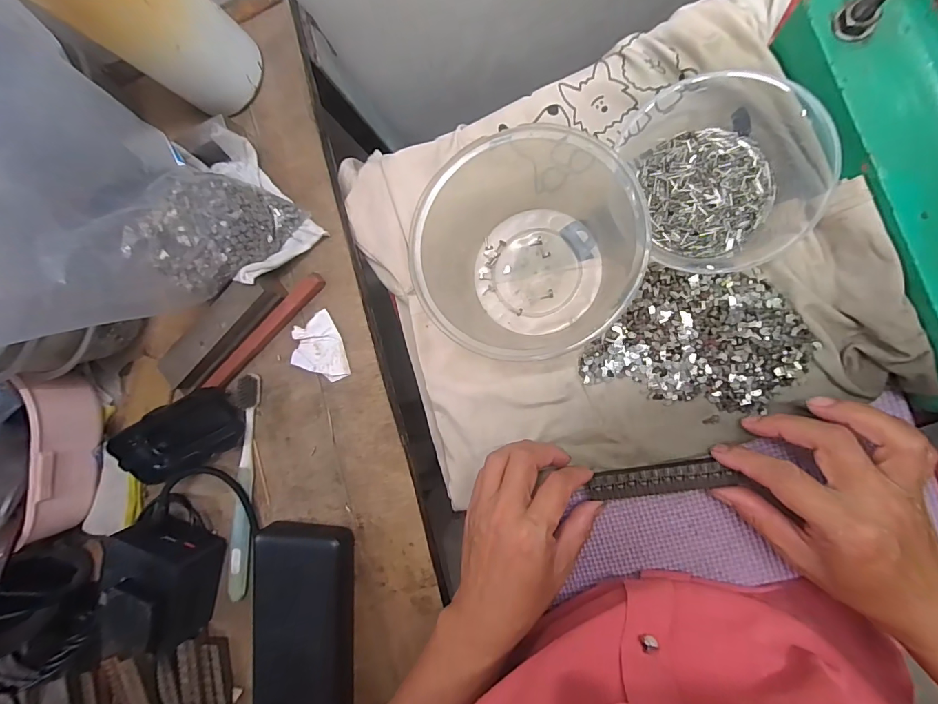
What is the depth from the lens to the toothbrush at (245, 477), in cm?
34.1
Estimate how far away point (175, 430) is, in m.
0.326
